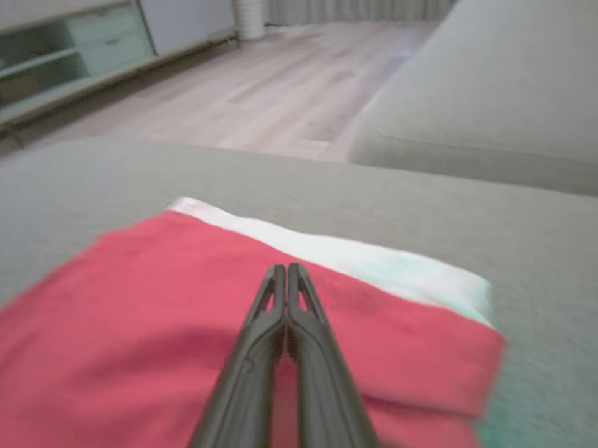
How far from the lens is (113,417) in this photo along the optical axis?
77 mm

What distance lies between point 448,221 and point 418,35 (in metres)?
2.69

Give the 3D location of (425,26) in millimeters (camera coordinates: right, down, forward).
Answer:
(1004, -1569, 2571)

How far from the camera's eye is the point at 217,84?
1.90m

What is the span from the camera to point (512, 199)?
0.21m

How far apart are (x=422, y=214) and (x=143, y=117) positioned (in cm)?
174.1

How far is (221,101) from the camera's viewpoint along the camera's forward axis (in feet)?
5.41

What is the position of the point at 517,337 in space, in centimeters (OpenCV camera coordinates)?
(8.8, 4.6, 12.2)

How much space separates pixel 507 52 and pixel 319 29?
294.5cm

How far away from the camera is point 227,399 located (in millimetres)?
56

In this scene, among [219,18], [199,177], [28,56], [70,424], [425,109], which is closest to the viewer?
[70,424]

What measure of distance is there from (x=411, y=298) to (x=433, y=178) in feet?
0.54

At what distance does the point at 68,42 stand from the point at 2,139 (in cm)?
63.2

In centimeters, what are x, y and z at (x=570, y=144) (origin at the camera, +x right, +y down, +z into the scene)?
(27.5, -8.0, 32.1)

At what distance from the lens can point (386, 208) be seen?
0.683 ft

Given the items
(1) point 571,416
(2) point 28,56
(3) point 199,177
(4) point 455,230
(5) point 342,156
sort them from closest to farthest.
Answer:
(1) point 571,416 → (4) point 455,230 → (3) point 199,177 → (5) point 342,156 → (2) point 28,56

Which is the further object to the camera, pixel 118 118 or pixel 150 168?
pixel 118 118

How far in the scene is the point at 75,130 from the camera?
155.0cm

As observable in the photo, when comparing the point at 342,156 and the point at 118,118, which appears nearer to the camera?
the point at 342,156

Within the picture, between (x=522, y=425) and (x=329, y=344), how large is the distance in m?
0.08

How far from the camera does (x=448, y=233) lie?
0.18m

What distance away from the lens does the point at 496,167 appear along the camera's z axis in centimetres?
34.2

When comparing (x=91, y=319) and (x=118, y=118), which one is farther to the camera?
(x=118, y=118)
